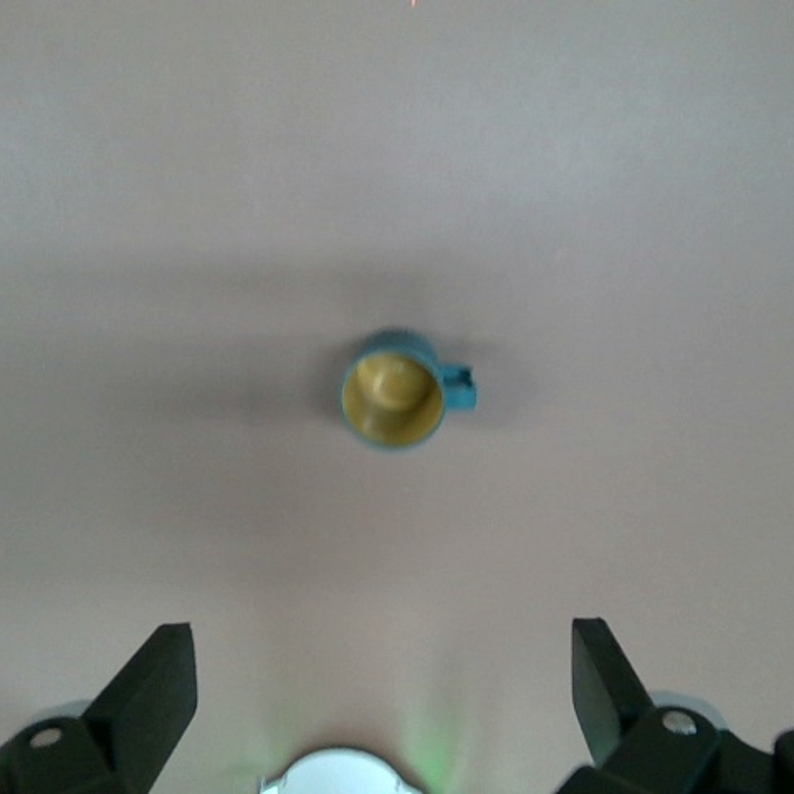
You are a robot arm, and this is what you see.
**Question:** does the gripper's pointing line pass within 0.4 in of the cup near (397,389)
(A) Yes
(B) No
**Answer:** B

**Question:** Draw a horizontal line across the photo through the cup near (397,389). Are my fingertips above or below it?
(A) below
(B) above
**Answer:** A

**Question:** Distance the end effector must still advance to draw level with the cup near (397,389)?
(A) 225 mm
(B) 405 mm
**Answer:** B

